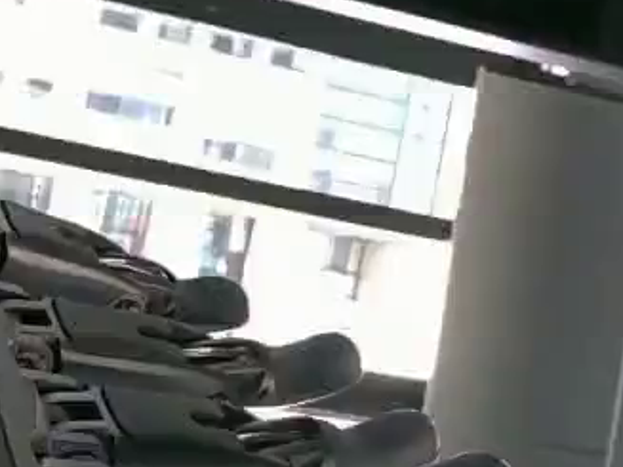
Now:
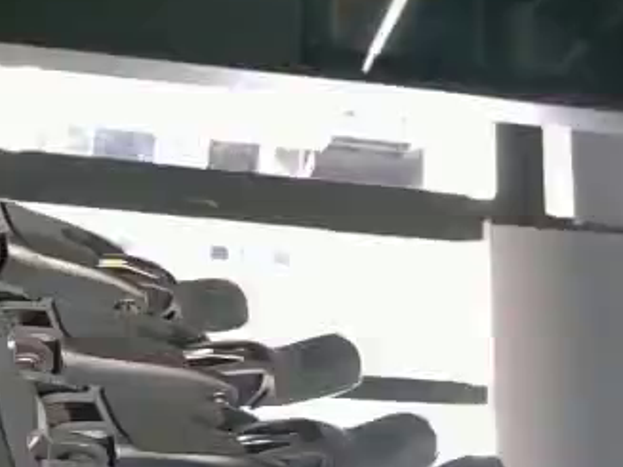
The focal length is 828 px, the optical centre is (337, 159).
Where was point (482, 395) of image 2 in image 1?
[445, 237]
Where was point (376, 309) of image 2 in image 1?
[358, 137]
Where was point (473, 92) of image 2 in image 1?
[437, 17]
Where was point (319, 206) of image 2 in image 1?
[318, 29]
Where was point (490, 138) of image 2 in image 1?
out of view
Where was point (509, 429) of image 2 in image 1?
[462, 267]
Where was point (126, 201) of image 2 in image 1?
out of view
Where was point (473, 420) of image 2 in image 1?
[431, 253]
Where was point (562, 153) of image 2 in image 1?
hidden
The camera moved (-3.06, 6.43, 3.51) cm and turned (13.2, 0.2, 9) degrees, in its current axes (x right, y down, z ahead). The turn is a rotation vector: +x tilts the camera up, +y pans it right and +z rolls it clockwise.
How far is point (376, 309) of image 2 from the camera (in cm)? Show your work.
Match in image 1: (358, 137)
Lens distortion: small
Corrected for the turn = (358, 137) rotated by (-13.2, -0.2, -9) degrees = (367, 326)
Disparity in y = 326 - 309 = 17 px
Pixels from centre = 326 - 159 = 167 px
Depth = (focal length * move down - pixels from centre * move ahead) / disparity = (828 * 6.43 - 167 * 3.51) / 17 = (5324.04 - 586.17) / 17 = 4737.87 / 17 = 278.7 cm
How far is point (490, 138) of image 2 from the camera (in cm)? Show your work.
Match in image 1: out of view, so can't triangulate
Estimated depth ~ 294.4 cm
